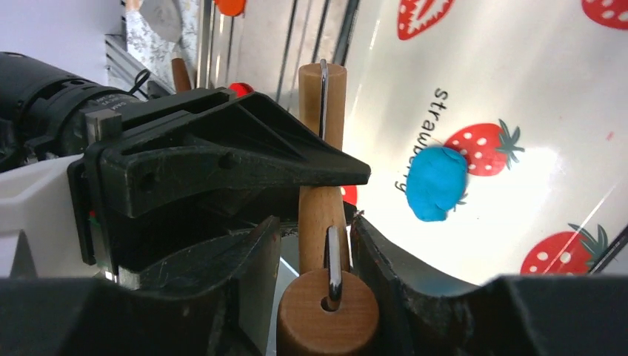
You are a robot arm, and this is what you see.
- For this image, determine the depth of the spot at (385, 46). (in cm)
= 30.4
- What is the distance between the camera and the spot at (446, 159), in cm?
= 28.7
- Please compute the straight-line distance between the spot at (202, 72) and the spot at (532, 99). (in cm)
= 43.9
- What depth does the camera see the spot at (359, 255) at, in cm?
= 11.1
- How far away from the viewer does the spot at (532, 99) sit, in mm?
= 242
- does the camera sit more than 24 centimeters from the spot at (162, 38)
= yes
